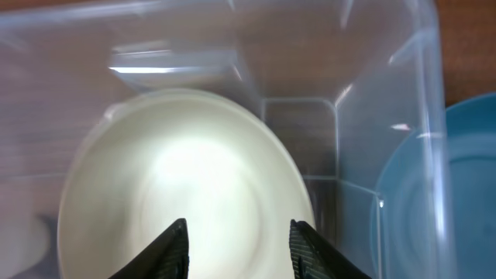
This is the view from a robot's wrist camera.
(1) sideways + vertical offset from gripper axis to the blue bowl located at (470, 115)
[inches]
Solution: 7.1 to the right, 0.2 up
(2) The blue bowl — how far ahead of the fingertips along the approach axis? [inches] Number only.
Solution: 4.7
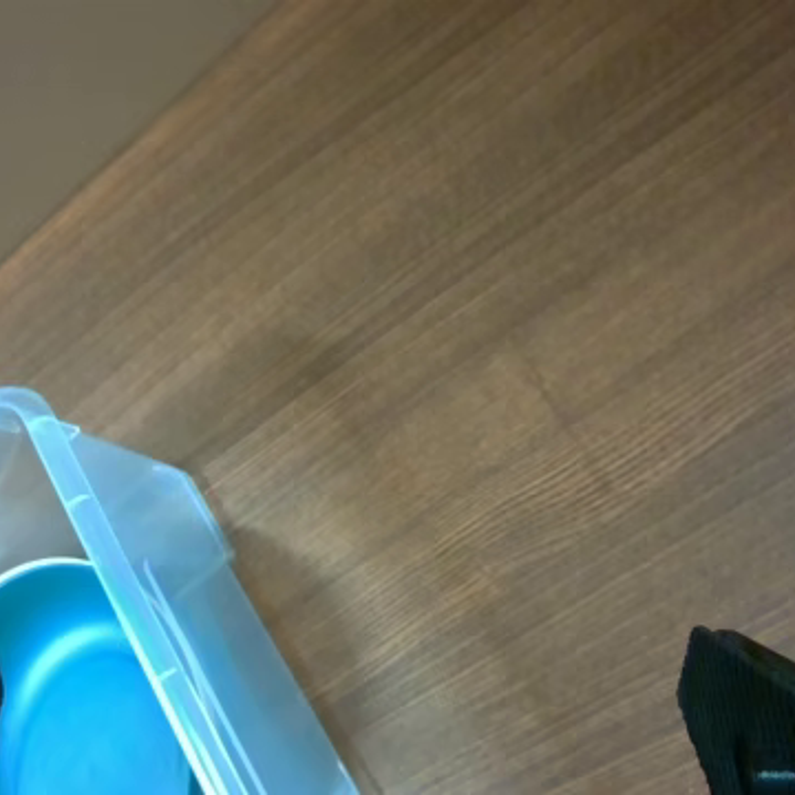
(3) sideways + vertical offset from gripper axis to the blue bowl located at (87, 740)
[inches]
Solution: 5.7 to the left, 10.0 down
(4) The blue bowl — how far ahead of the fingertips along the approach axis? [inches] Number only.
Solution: 7.7
